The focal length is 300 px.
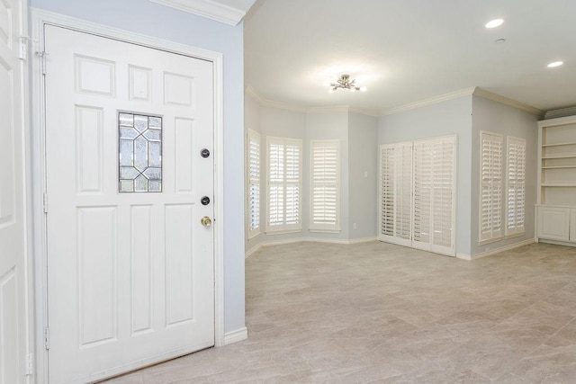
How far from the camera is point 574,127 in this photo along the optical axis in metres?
5.82

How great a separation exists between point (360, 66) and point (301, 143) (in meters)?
2.35

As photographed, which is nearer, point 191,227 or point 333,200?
point 191,227

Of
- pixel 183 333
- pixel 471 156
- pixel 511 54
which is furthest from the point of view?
pixel 471 156

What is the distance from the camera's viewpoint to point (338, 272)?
410 centimetres

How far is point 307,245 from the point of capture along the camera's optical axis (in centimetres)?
577

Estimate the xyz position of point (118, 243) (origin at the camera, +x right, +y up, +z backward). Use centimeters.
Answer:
(-107, -32, -188)

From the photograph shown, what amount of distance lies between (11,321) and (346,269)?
11.9ft

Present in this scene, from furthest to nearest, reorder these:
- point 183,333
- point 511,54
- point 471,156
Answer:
point 471,156, point 511,54, point 183,333

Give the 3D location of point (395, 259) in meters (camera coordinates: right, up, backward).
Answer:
(1.75, -1.10, -4.83)

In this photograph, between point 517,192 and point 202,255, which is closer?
point 202,255

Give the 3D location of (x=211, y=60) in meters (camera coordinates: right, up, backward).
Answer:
(-0.55, 0.96, -2.16)

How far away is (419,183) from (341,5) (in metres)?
3.84

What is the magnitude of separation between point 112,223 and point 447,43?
12.0 ft

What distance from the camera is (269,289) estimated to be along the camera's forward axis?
3.47 m

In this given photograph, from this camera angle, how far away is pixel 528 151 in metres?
5.86

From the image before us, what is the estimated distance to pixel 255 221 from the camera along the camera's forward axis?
5.27 metres

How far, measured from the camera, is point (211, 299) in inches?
86.4

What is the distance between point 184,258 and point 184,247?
0.08 m

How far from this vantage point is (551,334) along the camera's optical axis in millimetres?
2430

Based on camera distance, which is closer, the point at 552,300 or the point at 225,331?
the point at 225,331

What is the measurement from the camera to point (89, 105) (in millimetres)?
1773

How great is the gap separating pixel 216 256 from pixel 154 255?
426mm
